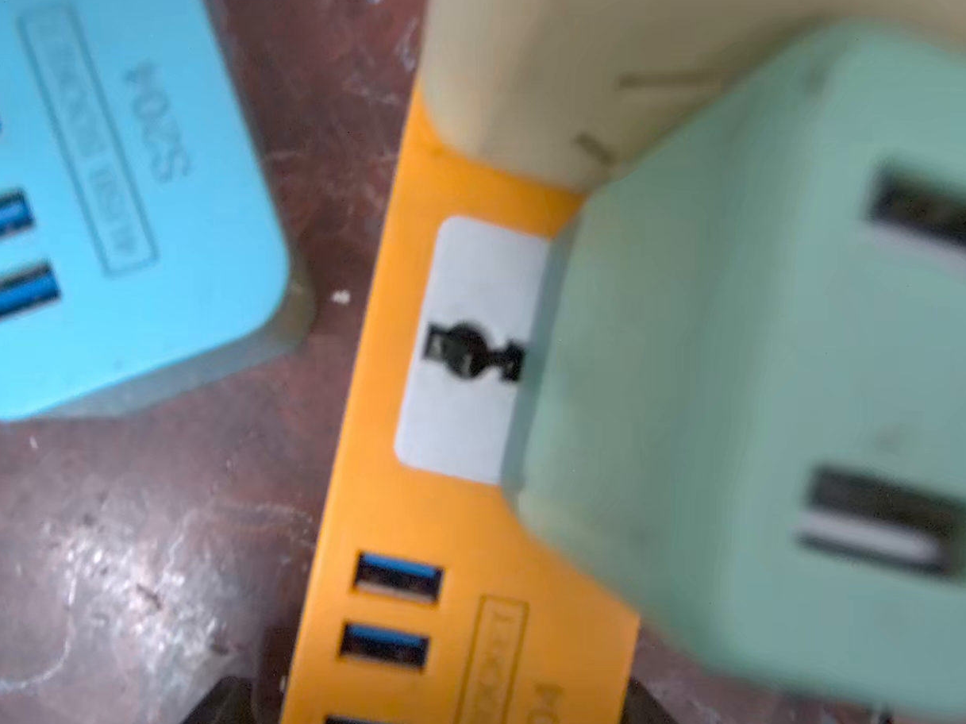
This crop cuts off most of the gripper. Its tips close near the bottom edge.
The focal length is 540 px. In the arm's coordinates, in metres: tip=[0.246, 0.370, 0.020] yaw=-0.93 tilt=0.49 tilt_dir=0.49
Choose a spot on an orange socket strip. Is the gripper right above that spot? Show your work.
Orange socket strip: pixel (466, 650)
Where the gripper would land: (428, 699)
Gap right in the picture: about 0.003 m
Gap up in the picture: about 0.016 m
Picture right, in the arm's axes = (cos(yaw), sin(yaw)) = (cos(-0.93), sin(-0.93)) = (0.598, -0.802)
Picture up, in the arm's axes = (-sin(yaw), cos(yaw)) = (0.802, 0.598)
Move = gap right * picture right + gap up * picture up = 0.003 * (0.598, -0.802) + 0.016 * (0.802, 0.598) = (0.015, 0.007) m
Target = tip + move = (0.246, 0.370) + (0.015, 0.007) = (0.261, 0.377) m
Distance to move = sqrt(0.015^2 + 0.007^2) = 0.017 m
Lined up (within 0.02 m)? 0.017 < 0.02, so yes
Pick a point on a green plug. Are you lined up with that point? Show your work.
Green plug: pixel (799, 408)
Where the gripper would land: (428, 699)
Gap right in the picture: about 0.016 m
Gap up in the picture: about 0.049 m
Picture right, in the arm's axes = (cos(yaw), sin(yaw)) = (cos(-0.93), sin(-0.93)) = (0.598, -0.802)
Picture up, in the arm's axes = (-sin(yaw), cos(yaw)) = (0.802, 0.598)
Move = gap right * picture right + gap up * picture up = 0.016 * (0.598, -0.802) + 0.049 * (0.802, 0.598) = (0.049, 0.016) m
Target = tip + move = (0.246, 0.370) + (0.049, 0.016) = (0.295, 0.386) m
Distance to move = sqrt(0.049^2 + 0.016^2) = 0.052 m
Lined up (within 0.02 m)? 0.052 >= 0.02, so no
